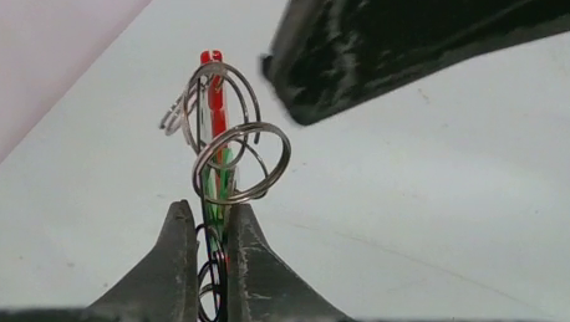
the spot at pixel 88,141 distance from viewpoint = 61.5 centimetres
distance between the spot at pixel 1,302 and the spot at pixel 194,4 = 45.2 centimetres
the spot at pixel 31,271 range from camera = 52.2 centimetres
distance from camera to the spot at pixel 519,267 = 43.6 centimetres
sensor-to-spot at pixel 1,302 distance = 50.6 centimetres
